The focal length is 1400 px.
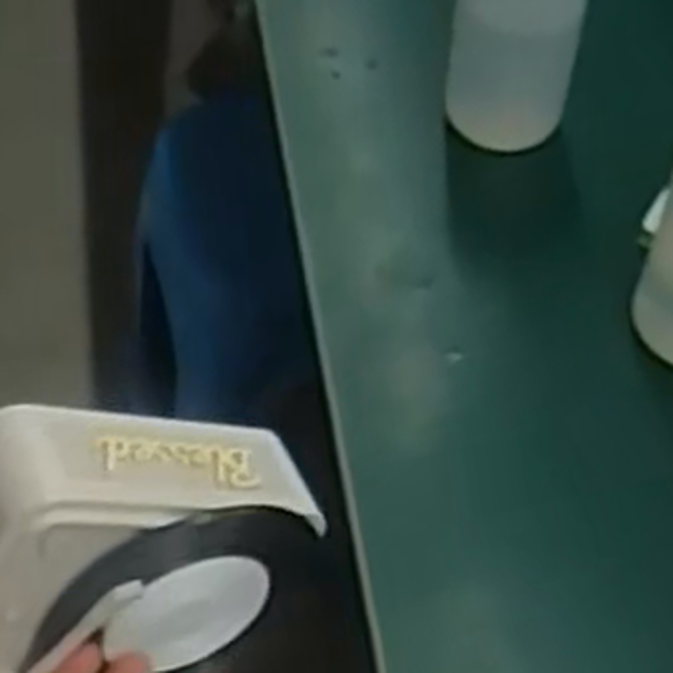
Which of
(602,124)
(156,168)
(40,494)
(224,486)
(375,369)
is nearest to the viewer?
(40,494)

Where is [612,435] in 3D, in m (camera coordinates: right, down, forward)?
(0.148, 0.052, 0.750)

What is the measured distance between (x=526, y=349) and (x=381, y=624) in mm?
191

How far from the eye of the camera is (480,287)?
82.0 centimetres

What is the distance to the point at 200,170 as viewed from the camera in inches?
50.12

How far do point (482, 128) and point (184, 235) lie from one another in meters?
0.49

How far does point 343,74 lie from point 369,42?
3.3 cm

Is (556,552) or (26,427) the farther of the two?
(556,552)

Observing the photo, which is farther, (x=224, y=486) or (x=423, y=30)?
(x=423, y=30)

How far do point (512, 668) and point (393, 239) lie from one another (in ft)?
0.89

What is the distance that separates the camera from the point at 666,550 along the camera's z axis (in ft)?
2.33

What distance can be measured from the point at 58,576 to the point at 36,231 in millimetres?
1259

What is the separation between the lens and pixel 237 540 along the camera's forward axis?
45.8 centimetres

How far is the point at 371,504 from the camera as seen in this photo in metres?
0.72

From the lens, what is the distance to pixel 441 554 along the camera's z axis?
0.71 meters

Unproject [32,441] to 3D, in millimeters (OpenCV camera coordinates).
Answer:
(-93, 32, 430)

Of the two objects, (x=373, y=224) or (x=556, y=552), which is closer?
(x=556, y=552)

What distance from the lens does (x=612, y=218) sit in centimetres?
84.1

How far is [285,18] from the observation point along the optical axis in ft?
3.03

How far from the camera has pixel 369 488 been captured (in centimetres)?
72.6

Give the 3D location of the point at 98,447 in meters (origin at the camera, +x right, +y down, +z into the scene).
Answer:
(-0.075, 0.035, 0.440)

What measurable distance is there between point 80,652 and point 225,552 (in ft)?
0.18

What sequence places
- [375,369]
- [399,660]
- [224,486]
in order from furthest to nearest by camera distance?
[375,369] > [399,660] > [224,486]
